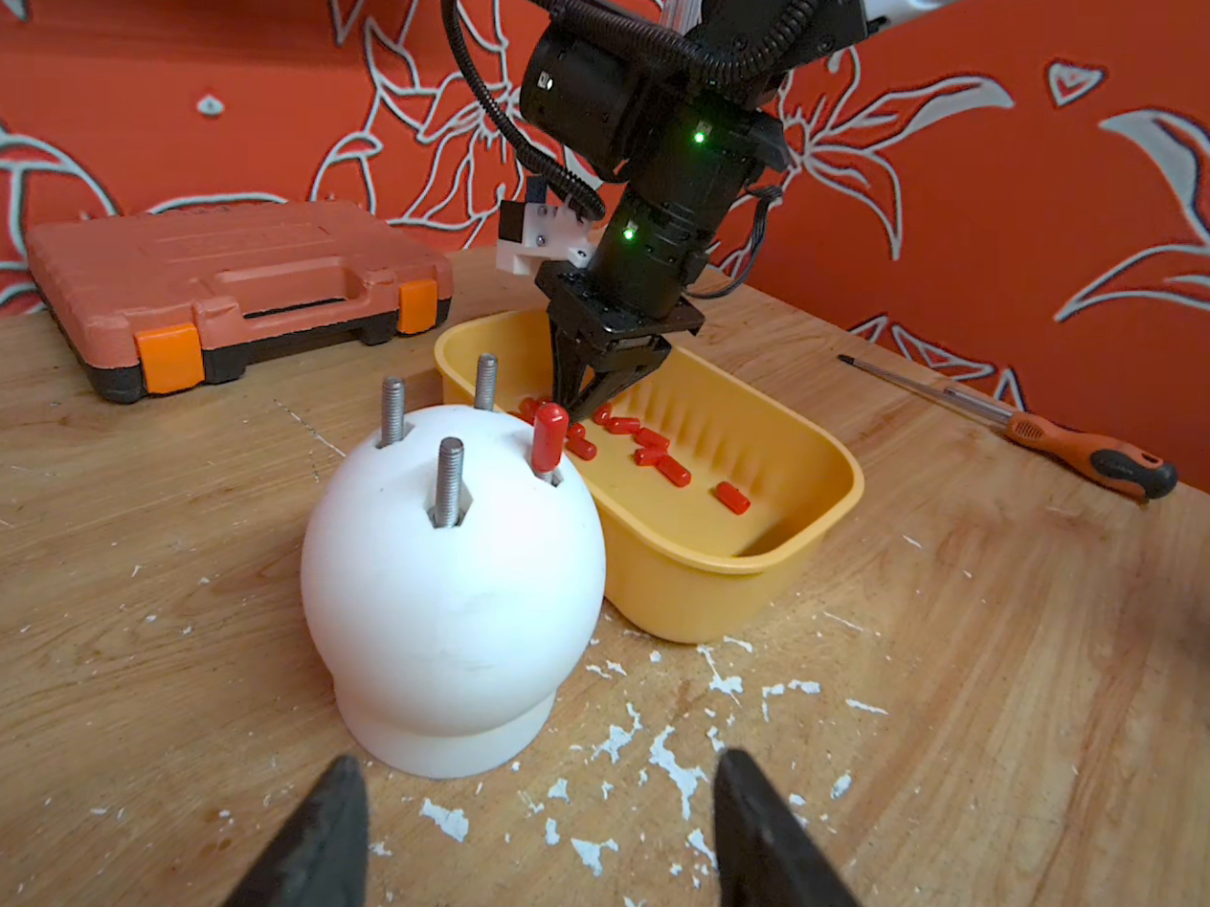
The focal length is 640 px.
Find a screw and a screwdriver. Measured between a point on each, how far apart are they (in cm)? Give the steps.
Screw: at (444, 515), depth ≈ 20.4 cm
Screwdriver: at (1102, 458), depth ≈ 50.0 cm
Offset across the image ≈ 46.9 cm
Depth offset = 50.0 − 20.4 = 29.6 cm
Distance = √(offset across the image² + depth offset²) = √(46.9² + 29.6²) = 55.5 cm
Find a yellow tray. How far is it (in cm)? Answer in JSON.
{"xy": [700, 566], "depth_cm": 27.3}
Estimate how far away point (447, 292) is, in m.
0.541
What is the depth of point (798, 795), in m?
0.264
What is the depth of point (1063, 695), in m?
0.329
